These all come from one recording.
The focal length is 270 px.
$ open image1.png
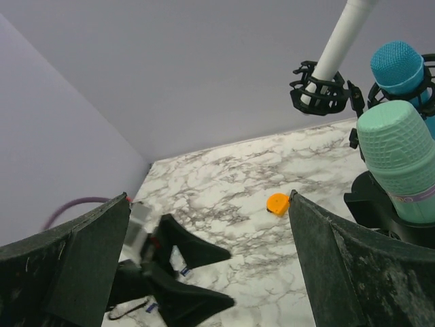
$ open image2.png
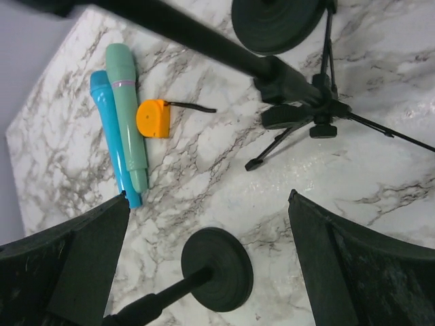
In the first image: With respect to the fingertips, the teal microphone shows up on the right side of the frame.
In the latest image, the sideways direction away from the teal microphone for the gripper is right.
